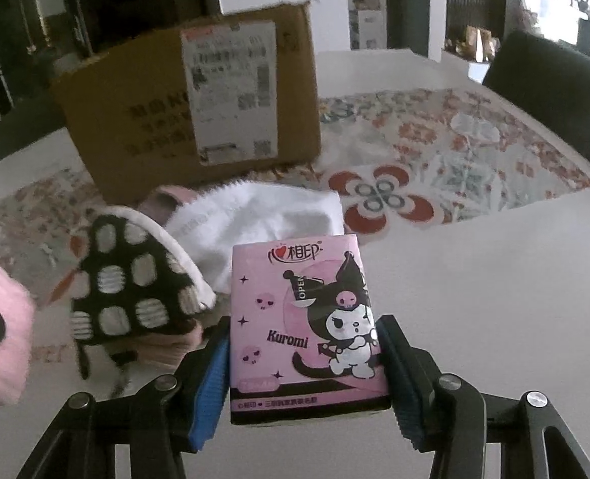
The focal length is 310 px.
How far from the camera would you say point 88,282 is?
0.499 ft

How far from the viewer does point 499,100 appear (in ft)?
1.306

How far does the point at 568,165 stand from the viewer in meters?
0.270

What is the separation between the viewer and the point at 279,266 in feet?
0.382

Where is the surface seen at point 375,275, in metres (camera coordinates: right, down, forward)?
(0.053, 0.024, 0.202)

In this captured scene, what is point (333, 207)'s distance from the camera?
0.652 feet

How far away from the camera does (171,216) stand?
17.6 cm

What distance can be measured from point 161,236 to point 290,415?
11.5cm

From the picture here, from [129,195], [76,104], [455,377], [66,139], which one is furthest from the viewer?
[66,139]

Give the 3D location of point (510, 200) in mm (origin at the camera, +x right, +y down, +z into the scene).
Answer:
(200, -36, 237)

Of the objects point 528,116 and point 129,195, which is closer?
point 129,195

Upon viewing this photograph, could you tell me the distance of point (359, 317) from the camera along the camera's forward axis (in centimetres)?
10.2

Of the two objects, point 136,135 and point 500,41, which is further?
point 500,41

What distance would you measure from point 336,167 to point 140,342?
0.228m

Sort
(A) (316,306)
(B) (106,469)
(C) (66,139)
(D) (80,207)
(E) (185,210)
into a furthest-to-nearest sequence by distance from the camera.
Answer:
(C) (66,139), (D) (80,207), (E) (185,210), (A) (316,306), (B) (106,469)

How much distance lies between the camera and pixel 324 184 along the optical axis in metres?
0.276

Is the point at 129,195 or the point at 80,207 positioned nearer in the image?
the point at 129,195

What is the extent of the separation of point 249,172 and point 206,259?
151mm

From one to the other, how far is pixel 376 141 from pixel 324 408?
0.297m

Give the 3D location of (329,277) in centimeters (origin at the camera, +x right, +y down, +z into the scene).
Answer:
(1.3, 1.4, 11.2)

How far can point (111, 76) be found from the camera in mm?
197

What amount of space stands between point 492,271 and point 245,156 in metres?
0.231

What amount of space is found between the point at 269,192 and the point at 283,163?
0.103 meters
